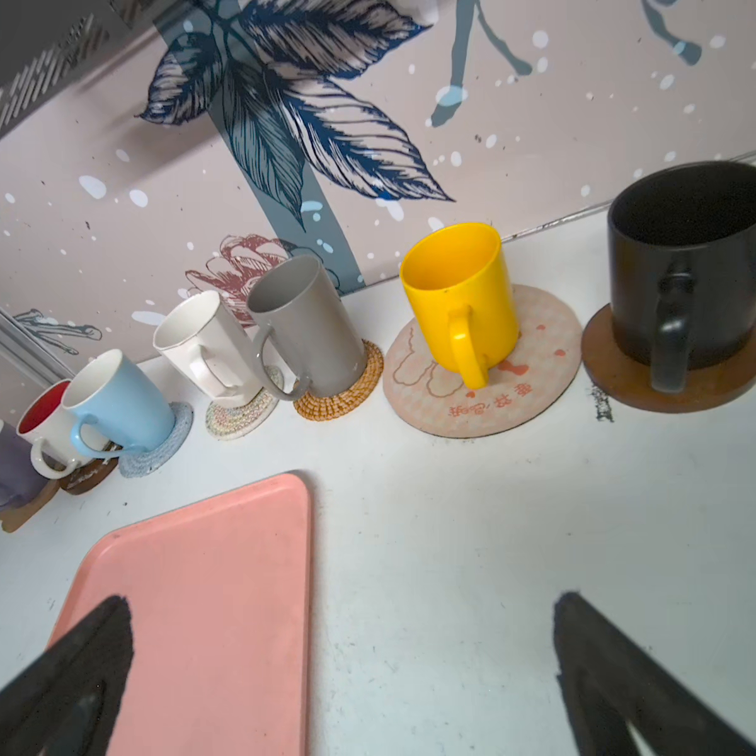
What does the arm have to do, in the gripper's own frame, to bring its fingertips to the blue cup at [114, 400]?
left: 9.6 inches, down: 5.8 inches, forward: 13.4 inches

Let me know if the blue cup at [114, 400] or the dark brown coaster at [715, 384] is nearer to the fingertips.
dark brown coaster

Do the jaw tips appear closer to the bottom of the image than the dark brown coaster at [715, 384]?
yes

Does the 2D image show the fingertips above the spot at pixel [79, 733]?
yes

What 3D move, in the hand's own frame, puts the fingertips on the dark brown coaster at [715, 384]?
right: 9.6 inches, down: 1.7 inches, forward: 6.9 inches

